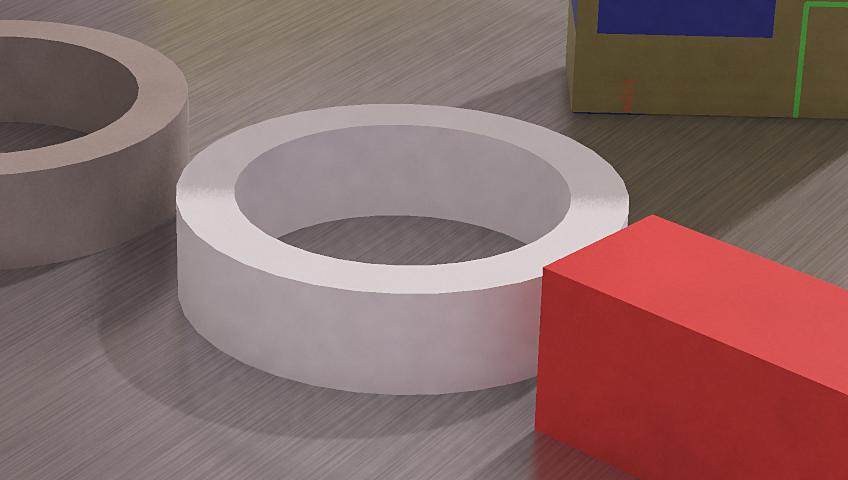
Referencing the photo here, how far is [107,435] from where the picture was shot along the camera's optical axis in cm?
49.4

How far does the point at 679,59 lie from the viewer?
0.645 m

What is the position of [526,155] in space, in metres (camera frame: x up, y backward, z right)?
(0.020, -0.571, 0.024)

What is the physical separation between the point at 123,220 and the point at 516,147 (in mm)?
94

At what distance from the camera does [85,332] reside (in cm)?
53.4

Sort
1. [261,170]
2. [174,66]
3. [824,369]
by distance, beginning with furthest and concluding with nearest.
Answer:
[174,66], [261,170], [824,369]

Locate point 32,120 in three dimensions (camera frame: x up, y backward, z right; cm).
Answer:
(3.1, -63.7, -10.3)

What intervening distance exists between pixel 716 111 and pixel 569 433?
0.593 ft

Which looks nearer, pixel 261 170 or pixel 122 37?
pixel 261 170

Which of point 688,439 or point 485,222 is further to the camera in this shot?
point 485,222

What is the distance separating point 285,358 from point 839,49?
0.670 feet

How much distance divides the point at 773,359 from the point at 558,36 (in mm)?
267

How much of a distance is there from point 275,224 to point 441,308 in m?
0.085

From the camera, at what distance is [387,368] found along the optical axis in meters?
0.509

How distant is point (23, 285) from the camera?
21.79 inches

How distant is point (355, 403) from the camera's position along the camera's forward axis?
1.668 ft

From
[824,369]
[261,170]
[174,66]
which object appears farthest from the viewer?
[174,66]

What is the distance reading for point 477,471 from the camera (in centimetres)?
48.5

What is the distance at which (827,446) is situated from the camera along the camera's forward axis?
0.447m

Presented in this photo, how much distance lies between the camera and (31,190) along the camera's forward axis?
0.554m

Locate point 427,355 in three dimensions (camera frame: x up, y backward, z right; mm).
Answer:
(-24, -508, 1)

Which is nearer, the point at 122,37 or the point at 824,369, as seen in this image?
the point at 824,369

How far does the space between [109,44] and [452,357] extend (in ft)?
0.532
